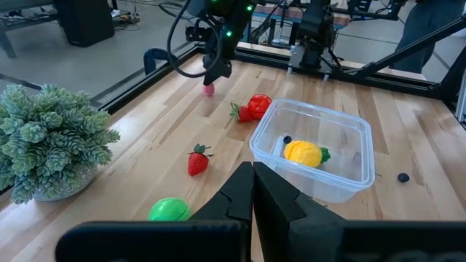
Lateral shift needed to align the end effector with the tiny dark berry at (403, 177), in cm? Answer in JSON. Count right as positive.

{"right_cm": 26.7}

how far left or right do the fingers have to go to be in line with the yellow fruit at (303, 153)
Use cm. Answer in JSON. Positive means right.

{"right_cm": 9.7}

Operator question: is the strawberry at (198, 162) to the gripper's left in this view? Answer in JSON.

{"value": true}

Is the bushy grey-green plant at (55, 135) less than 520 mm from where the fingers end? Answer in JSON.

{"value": true}

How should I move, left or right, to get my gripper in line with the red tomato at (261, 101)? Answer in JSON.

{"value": "right"}

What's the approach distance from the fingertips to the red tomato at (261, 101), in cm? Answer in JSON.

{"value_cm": 38.3}

